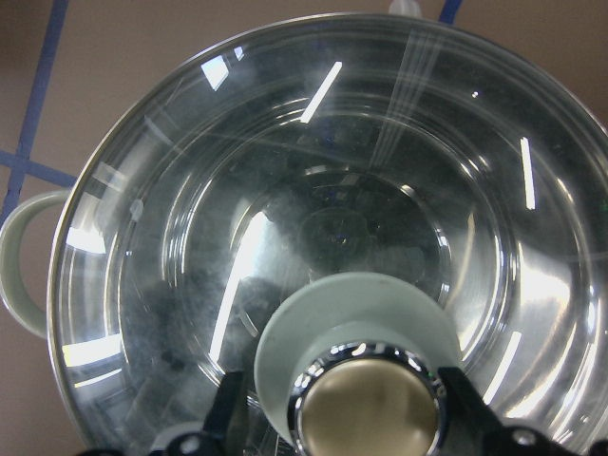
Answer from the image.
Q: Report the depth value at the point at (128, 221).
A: Approximately 19.9 centimetres.
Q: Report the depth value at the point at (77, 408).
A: Approximately 18.1 centimetres.
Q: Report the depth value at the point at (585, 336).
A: Approximately 19.3 centimetres.
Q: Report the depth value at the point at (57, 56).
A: Approximately 29.0 centimetres.
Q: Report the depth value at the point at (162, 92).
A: Approximately 17.1 centimetres.
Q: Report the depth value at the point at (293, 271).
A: Approximately 27.6 centimetres.
